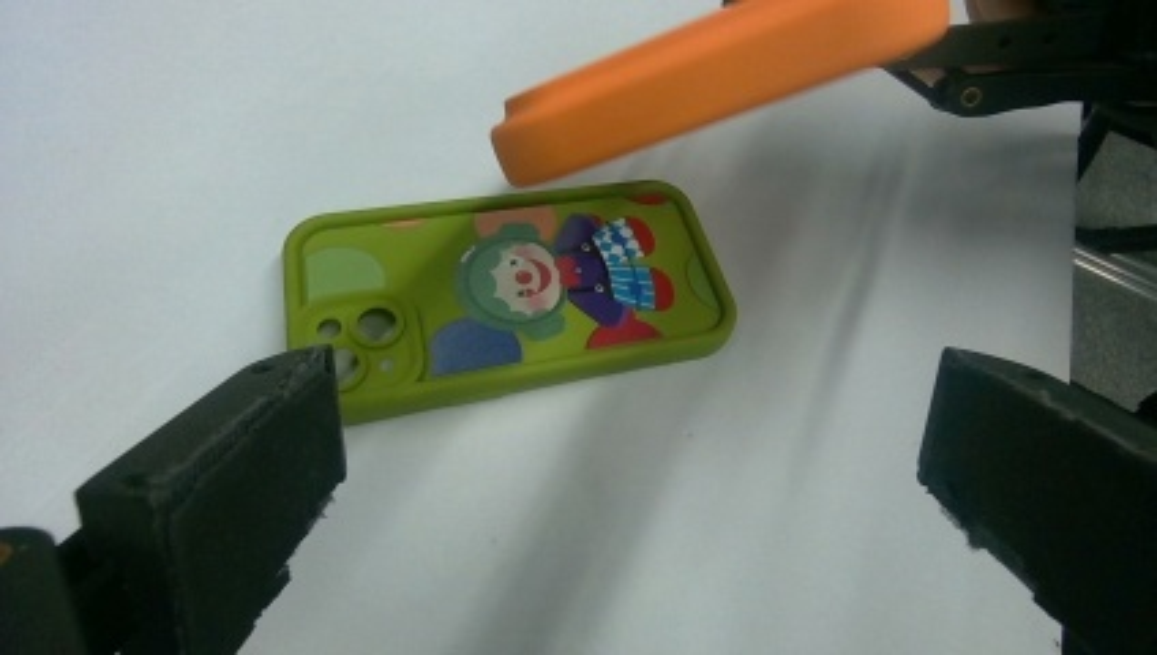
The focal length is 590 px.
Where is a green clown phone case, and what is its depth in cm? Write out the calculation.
Location: (476, 298)
Endpoints: (289, 328), (707, 249)
Apparent size = √((707 − 289)² + (328 − 249)²) = 425 px
Actual size ≈ 14.8 cm
Distance = focal length × actual size / apparent size = 590 × 14.8 / 425 = 20.5 cm
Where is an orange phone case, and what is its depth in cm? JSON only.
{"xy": [765, 47], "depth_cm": 8.5}
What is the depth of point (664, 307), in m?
0.212
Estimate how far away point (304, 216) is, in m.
0.222
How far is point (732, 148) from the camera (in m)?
0.275
